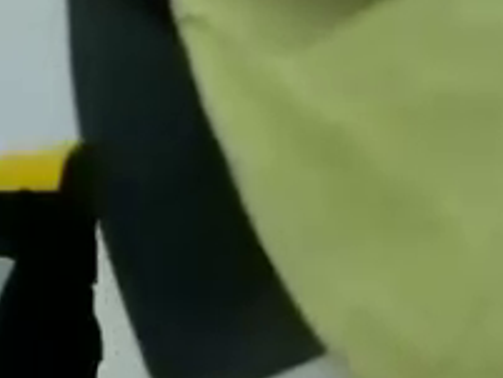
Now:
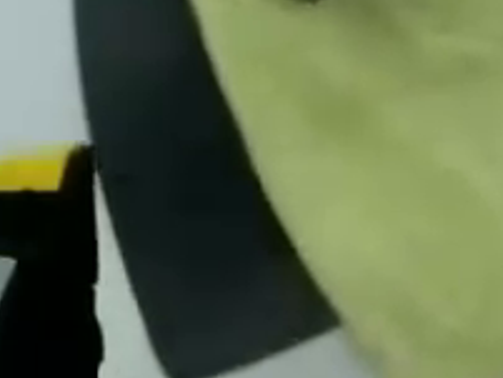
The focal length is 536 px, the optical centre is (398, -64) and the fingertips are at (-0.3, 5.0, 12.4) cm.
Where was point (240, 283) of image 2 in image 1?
[229, 314]
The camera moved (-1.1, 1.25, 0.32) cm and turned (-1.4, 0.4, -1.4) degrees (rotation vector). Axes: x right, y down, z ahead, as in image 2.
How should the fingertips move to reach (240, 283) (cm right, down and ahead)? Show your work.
In image 1: (229, 314)
Lens distortion: too large to triangulate
Depth ≈ 16.9 cm
Right of the camera ≈ -6.1 cm
Down from the camera ≈ 13.5 cm
Offset = (right, down, depth) − fingertips = (-6.1, 13.5, 16.9) − (-0.3, 5.0, 12.4) = (-5.8, 8.5, 4.5) cm
Between the fingers? no
